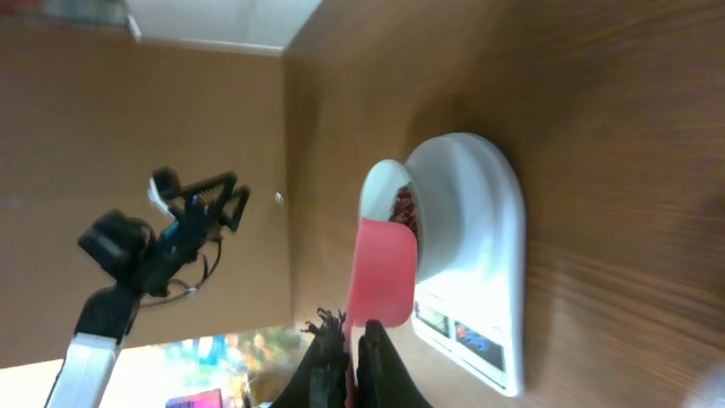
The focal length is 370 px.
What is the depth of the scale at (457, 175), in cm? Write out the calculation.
Physical span ~ 22.1 cm
Edges: (416, 148), (522, 377)
Span in pixels = sqrt((522 - 416)**2 + (377 - 148)**2) = 252 px
Depth = focal length * physical span / span in pixels = 370 * 22.1 / 252 = 32.4 cm
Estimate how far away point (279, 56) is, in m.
1.060
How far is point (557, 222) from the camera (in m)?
0.269
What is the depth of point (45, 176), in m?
0.861
